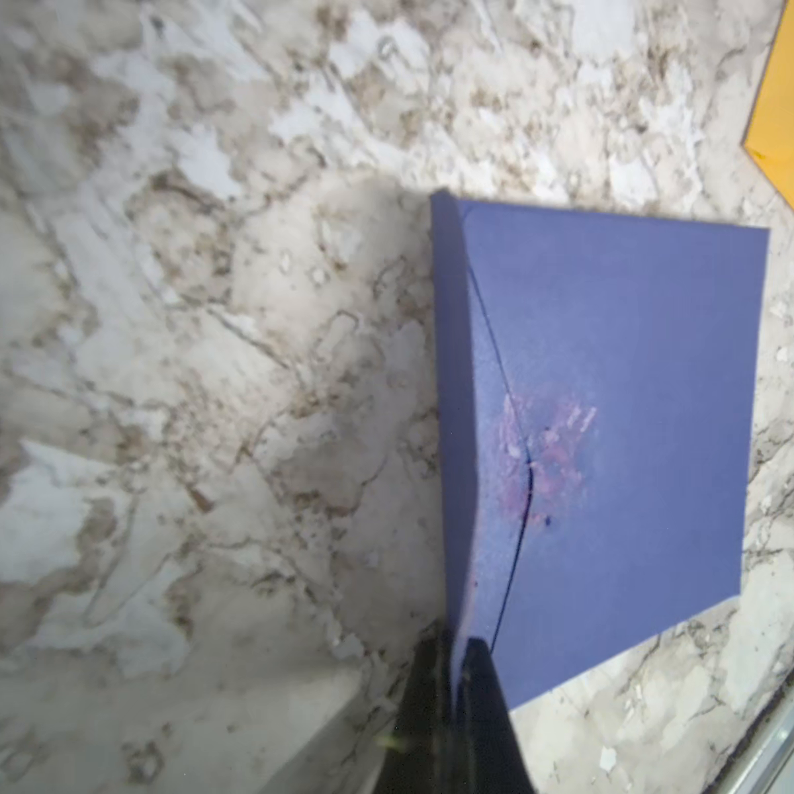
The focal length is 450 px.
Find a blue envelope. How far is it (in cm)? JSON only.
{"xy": [597, 315], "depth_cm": 9.5}
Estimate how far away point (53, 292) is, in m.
0.063
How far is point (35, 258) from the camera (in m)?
0.062
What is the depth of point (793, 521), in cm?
16.2
